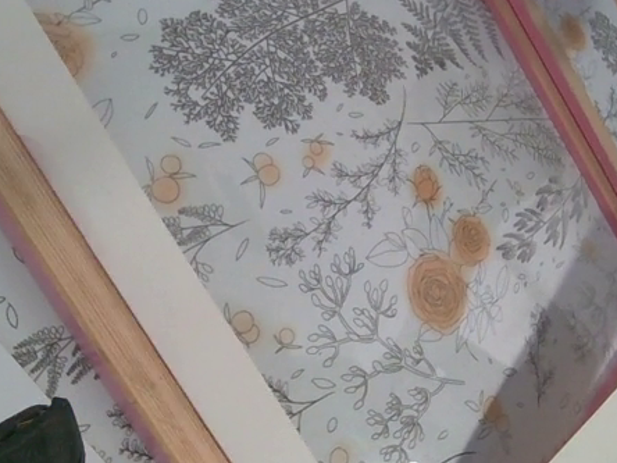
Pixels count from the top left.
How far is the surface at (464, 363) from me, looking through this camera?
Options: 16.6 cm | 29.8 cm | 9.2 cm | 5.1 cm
29.8 cm
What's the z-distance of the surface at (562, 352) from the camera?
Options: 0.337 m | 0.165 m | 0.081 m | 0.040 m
0.337 m
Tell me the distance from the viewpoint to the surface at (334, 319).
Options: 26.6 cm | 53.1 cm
26.6 cm
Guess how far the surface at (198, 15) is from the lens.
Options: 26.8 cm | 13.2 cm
26.8 cm
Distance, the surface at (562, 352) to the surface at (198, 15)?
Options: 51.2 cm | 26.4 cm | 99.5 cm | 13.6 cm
26.4 cm
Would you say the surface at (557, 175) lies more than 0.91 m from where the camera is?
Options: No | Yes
No
